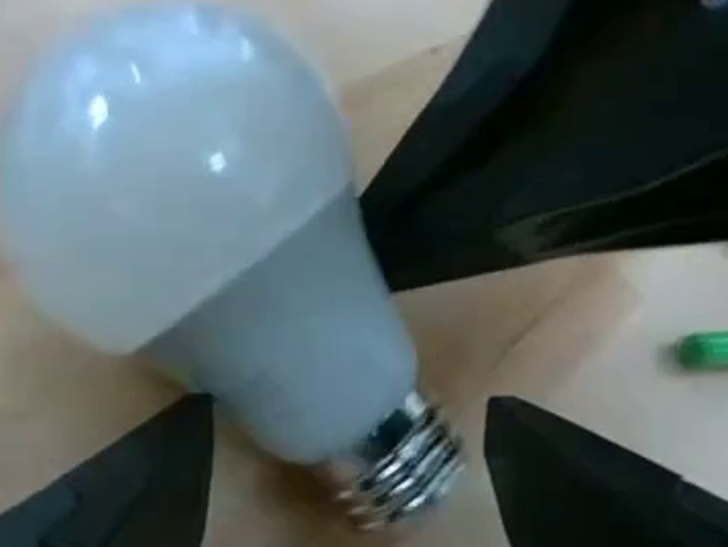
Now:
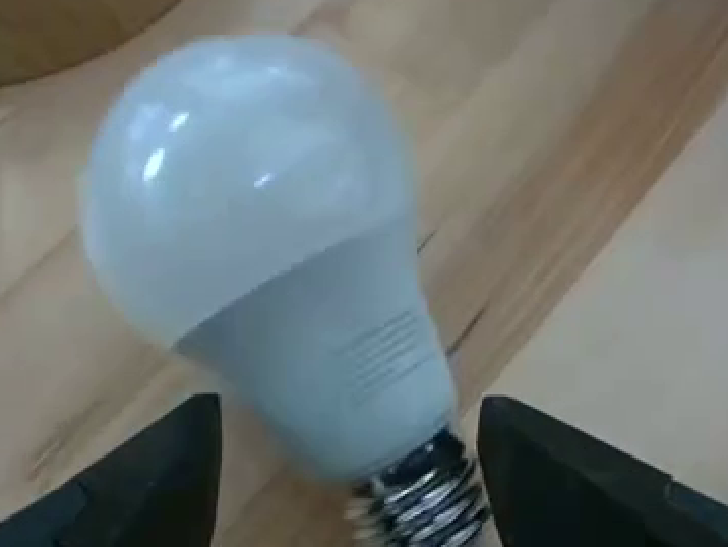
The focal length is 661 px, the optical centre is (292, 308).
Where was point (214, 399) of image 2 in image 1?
on the gripper
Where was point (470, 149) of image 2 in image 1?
out of view
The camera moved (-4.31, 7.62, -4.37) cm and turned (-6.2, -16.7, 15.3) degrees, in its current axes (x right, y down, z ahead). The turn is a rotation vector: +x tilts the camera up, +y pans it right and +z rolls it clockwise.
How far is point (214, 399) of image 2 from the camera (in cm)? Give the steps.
In image 1: it moves with the camera, so can't triangulate
Depth by eye ≈ 10.4 cm
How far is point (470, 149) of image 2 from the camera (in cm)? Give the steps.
In image 1: out of view, so can't triangulate
Depth by eye ≈ 15.0 cm
